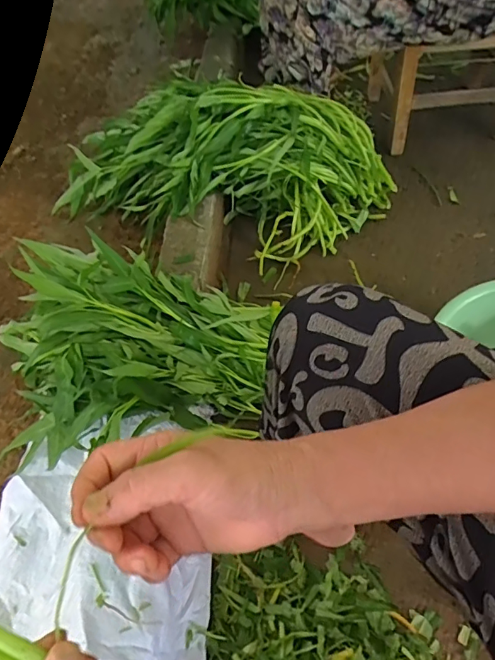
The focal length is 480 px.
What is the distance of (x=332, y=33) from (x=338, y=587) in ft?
3.43

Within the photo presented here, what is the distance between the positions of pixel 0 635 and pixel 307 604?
1.734 ft

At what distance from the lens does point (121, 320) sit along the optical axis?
2.286ft

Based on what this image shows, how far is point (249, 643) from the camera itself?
25.16 inches

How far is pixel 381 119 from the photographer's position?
1.51m

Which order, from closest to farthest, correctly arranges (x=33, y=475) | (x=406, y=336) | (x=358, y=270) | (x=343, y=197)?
(x=406, y=336) < (x=33, y=475) < (x=358, y=270) < (x=343, y=197)

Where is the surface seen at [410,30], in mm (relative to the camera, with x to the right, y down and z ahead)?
(355, -651, 1041)

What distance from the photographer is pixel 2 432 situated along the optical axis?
84.1 cm

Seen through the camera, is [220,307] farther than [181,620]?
Yes

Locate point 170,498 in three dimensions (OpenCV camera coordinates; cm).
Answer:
(-4.0, 8.8, 25.1)

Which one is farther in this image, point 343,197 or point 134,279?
point 343,197

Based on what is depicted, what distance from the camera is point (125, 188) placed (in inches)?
44.51

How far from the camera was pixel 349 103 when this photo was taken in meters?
1.62

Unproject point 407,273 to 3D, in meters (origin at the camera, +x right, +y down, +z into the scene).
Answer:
(0.345, -0.123, 1.031)

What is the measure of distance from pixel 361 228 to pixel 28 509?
35.42 inches

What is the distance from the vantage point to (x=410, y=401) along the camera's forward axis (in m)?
0.33

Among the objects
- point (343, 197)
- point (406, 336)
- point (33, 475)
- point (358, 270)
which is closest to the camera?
point (406, 336)

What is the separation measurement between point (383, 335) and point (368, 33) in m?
0.95

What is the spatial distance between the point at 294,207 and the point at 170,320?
1.533 feet

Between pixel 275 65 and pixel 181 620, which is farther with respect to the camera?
pixel 275 65

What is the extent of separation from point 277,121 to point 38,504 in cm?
85.2

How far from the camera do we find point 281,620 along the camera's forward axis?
2.130 ft

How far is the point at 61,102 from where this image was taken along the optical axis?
60.38 inches
